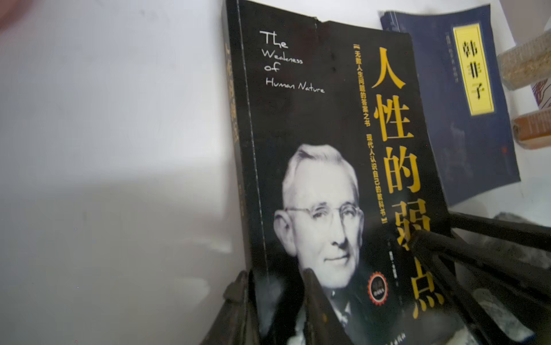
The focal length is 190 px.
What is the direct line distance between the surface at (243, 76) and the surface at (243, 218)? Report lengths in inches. Approximately 2.8 inches
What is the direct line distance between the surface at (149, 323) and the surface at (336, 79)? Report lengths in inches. Approximately 6.3 inches
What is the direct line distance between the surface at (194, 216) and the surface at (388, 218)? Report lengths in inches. Approximately 4.7 inches
